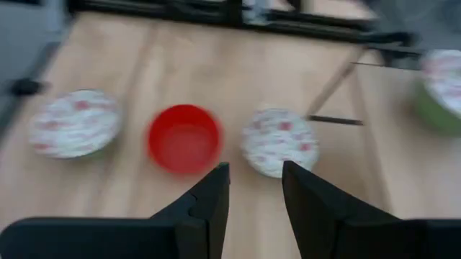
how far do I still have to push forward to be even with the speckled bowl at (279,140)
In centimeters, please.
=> Still 28.4 centimetres.
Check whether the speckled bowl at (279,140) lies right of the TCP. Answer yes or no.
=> Yes.
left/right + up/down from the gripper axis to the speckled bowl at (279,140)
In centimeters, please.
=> It's 7.4 centimetres to the right and 10.6 centimetres down.
